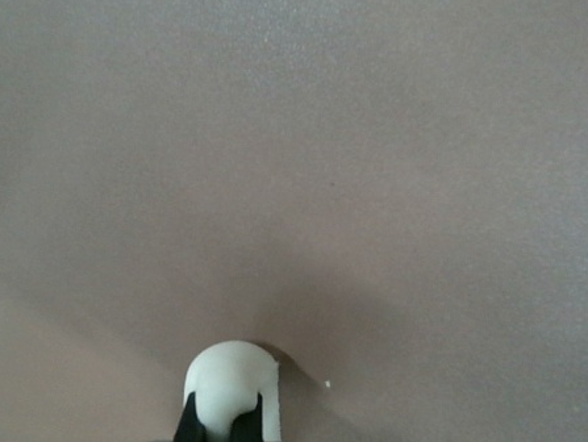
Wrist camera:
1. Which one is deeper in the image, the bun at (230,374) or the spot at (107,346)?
The spot at (107,346)
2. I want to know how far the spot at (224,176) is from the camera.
~16.1 cm
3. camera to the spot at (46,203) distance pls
~17.8 cm
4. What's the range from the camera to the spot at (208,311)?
~17.0 cm
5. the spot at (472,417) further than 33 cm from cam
No
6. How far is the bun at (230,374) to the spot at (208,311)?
~2.9 cm
